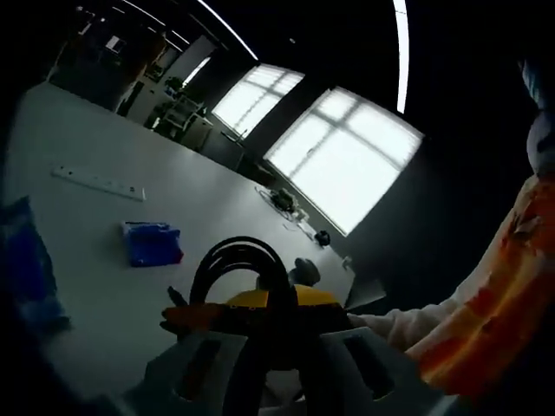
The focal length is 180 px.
camera proximity the surface at x=257, y=61 vs the surface at x=420, y=273	the surface at x=420, y=273
the surface at x=317, y=173 depth	2.48 m
depth reading for the surface at x=231, y=136	3.28 m
closer to camera (the surface at x=204, y=326 vs the surface at x=253, y=98)	the surface at x=204, y=326
camera range to the surface at x=381, y=214	1.94 m
